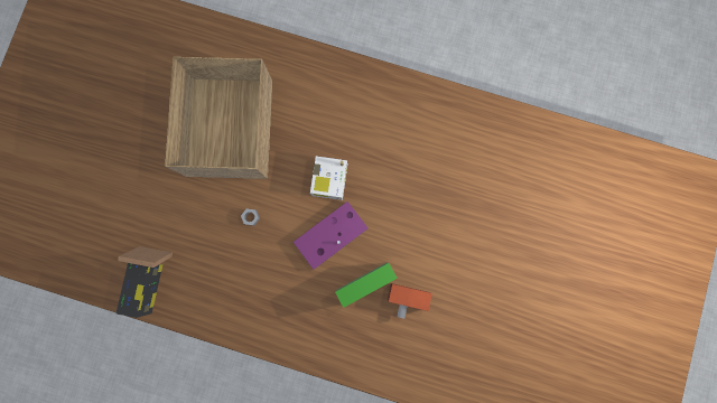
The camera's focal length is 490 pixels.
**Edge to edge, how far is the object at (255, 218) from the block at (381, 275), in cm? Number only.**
21.8

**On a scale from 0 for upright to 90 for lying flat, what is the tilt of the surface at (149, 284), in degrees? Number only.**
1

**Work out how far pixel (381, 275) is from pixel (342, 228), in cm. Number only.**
13.3

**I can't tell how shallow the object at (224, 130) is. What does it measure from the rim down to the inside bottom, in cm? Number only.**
11.6

